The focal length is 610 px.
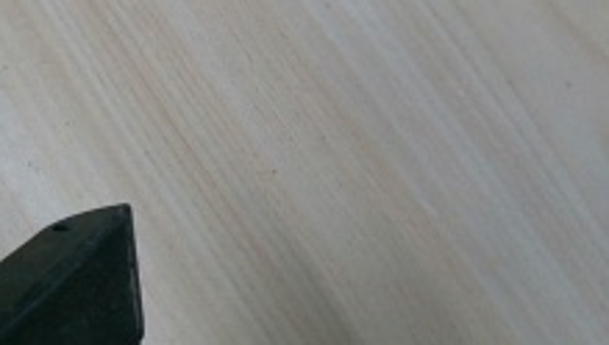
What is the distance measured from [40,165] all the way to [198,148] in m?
0.04

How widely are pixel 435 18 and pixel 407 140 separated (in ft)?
0.12

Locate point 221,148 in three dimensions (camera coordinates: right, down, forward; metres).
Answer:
(-0.021, -0.006, 0.155)

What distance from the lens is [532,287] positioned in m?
0.15

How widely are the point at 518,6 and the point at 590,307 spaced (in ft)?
0.27

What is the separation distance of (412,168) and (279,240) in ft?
0.13

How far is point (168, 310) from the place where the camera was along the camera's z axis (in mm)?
148

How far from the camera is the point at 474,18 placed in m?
0.16

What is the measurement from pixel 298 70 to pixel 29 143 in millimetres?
70

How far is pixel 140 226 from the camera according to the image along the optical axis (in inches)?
5.98

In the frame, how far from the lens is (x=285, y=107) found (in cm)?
15.7

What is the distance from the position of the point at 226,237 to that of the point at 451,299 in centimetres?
5.8

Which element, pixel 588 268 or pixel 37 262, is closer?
pixel 37 262

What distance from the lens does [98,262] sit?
3.17 inches

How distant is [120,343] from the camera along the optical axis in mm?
87

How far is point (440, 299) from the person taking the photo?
0.481 ft

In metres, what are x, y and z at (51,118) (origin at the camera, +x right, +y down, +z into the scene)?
(-0.063, -0.014, 0.158)

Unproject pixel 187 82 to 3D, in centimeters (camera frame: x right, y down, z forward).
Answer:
(-2.9, -2.3, 15.9)

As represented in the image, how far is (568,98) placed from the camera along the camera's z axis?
15.6cm

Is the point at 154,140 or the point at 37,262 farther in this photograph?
the point at 154,140
